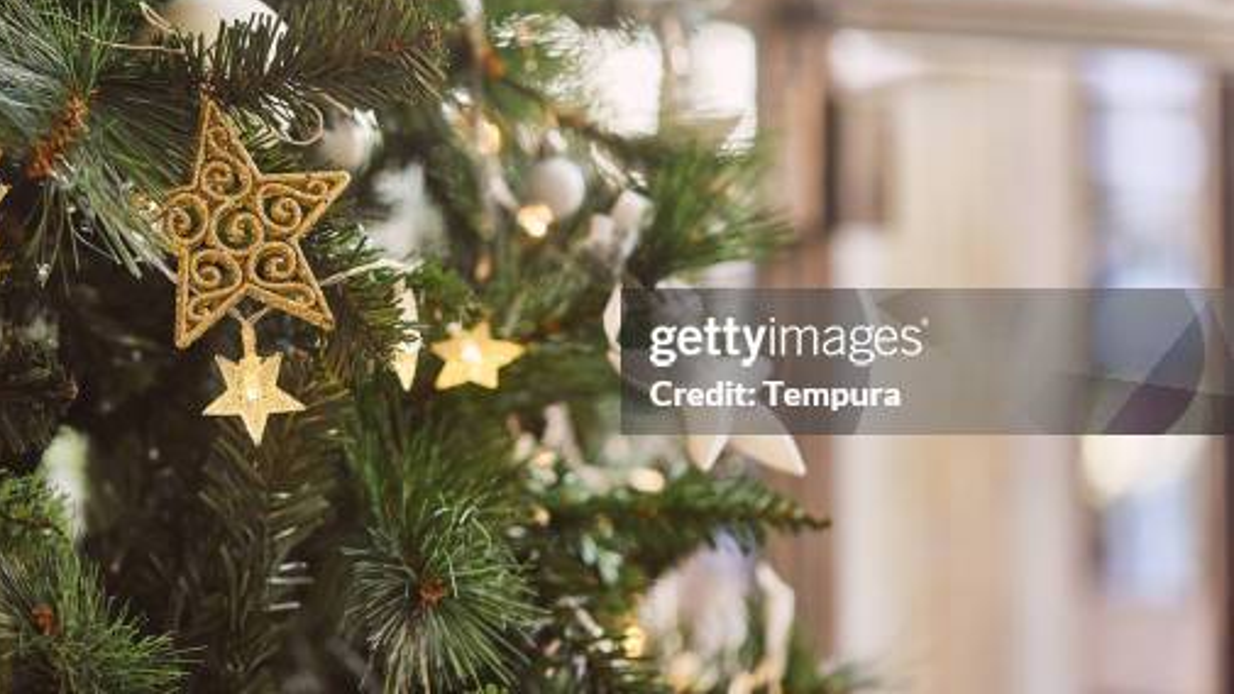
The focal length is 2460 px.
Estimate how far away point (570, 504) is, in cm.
124.8
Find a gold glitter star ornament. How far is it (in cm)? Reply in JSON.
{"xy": [243, 233], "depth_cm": 103.0}
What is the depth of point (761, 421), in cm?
118.3
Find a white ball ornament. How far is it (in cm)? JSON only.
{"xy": [213, 6], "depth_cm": 106.9}
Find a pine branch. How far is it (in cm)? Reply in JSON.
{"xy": [257, 536], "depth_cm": 113.0}
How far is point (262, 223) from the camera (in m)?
1.029
